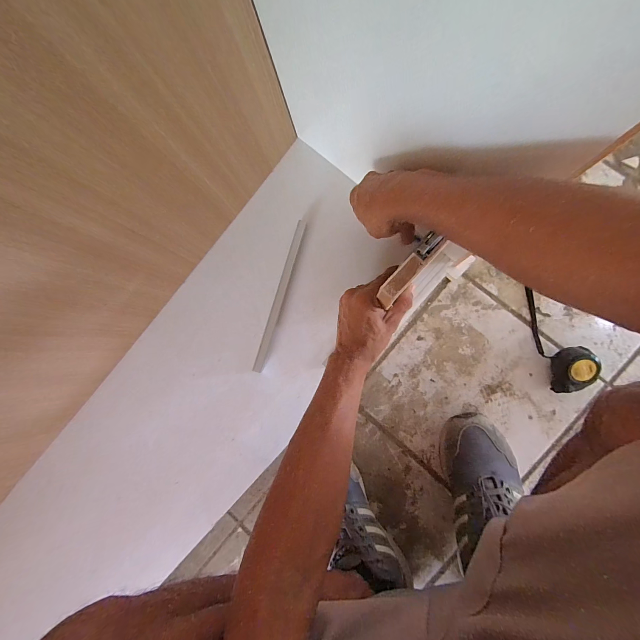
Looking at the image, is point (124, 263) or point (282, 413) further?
point (282, 413)

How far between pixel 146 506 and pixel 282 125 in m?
0.66

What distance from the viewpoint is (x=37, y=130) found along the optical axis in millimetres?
226

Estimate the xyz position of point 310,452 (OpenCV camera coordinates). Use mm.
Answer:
(-10, 134, 287)

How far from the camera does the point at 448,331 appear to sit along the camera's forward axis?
0.50 m

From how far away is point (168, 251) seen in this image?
1.345 feet

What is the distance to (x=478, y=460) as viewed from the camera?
16.98 inches

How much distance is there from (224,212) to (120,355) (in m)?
0.29

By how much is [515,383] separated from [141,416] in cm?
63.4

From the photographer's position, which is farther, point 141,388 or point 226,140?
point 141,388

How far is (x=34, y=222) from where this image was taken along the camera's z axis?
0.26 metres

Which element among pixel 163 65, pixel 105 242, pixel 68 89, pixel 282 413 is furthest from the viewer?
pixel 282 413

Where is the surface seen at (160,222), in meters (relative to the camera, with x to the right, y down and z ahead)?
(-0.202, -0.124, 0.361)

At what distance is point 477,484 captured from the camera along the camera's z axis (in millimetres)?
421

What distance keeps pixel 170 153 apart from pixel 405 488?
599 millimetres

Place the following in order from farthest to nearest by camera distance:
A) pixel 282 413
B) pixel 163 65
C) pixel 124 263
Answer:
1. pixel 282 413
2. pixel 124 263
3. pixel 163 65

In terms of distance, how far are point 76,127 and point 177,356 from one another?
0.32 metres

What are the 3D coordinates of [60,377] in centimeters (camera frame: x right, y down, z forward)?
(-39.3, 8.6, 43.2)

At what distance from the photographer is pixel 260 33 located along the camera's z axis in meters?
0.32

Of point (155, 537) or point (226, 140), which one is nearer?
point (226, 140)

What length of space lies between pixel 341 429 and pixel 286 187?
0.38 m

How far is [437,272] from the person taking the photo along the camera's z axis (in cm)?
43.1

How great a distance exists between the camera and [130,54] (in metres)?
0.24
